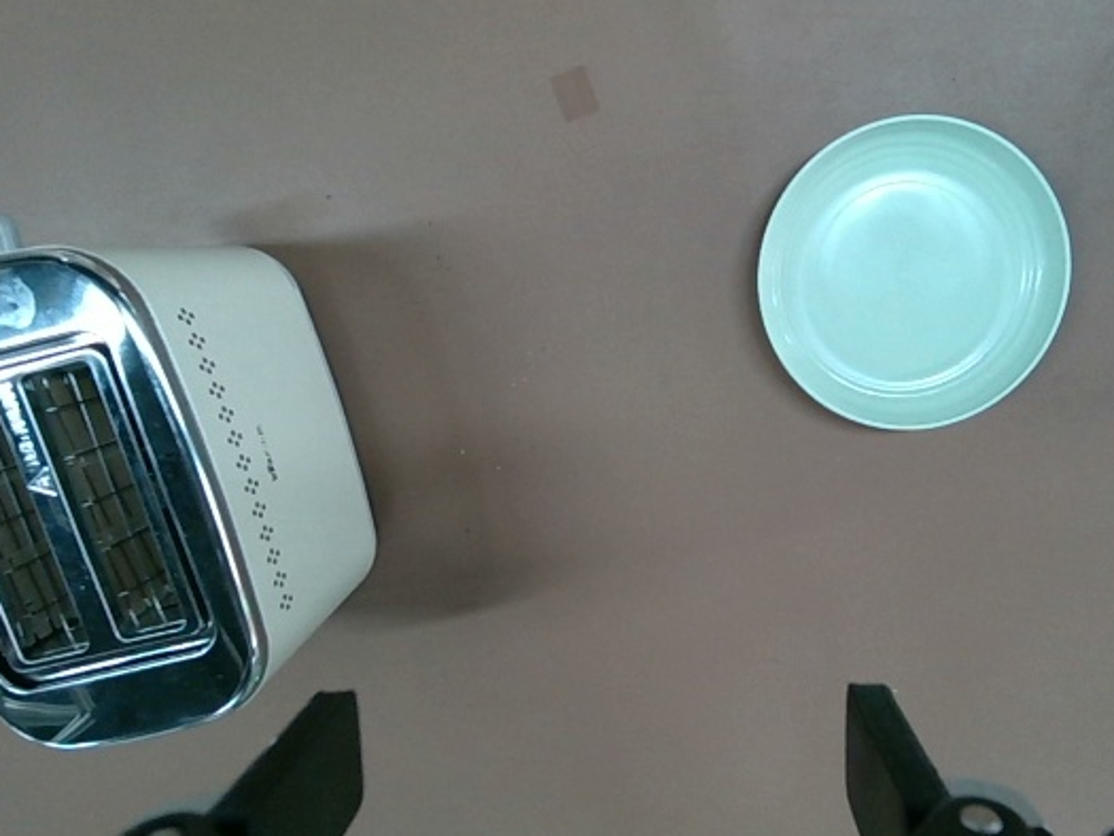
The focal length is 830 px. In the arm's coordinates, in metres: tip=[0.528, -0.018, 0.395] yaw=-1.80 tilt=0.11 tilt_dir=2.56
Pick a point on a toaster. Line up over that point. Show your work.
Toaster: pixel (158, 482)
Going straight down, the gripper lands at: (667, 372)
Gap right in the image ≈ -0.243 m
Gap up in the image ≈ -0.021 m
Image right, in the arm's axes = (cos(yaw), sin(yaw)) = (cos(-1.80), sin(-1.80)) = (-0.227, -0.974)
Image up, in the arm's axes = (-sin(yaw), cos(yaw)) = (0.974, -0.227)
Move = gap right × image right + gap up × image up = -0.243 × (-0.227, -0.974) + (-0.021) × (0.974, -0.227) = (0.035, 0.241) m
Goal = tip + move = (0.528, -0.018) + (0.035, 0.241) = (0.563, 0.223) m
Distance to move = √(0.035² + 0.241²) = 0.244 m
Lined up before moving (within 0.02 m)? 0.244 ≥ 0.02, so no
